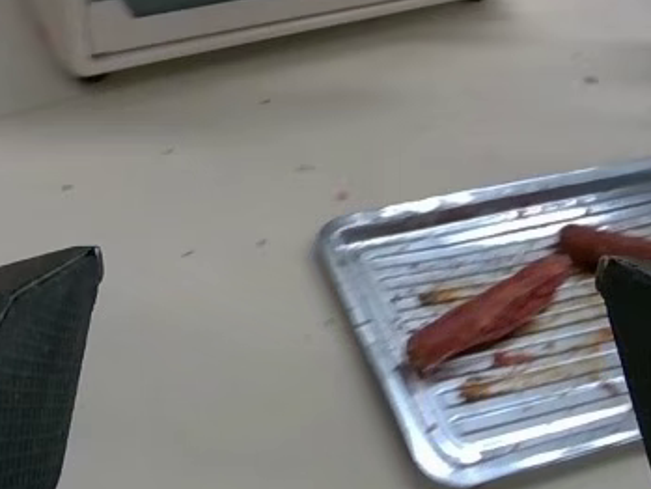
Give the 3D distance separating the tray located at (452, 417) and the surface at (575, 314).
It's about 83 mm.
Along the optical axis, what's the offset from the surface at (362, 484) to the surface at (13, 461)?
My estimate is -189 mm.
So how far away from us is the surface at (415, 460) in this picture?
Estimated at 268 mm.
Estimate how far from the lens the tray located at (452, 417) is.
I'd say 280 mm.
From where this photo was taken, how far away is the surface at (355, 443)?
273 mm, roughly.
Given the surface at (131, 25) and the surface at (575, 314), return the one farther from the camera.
That would be the surface at (131, 25).
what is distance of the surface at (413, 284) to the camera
Close to 333 mm.
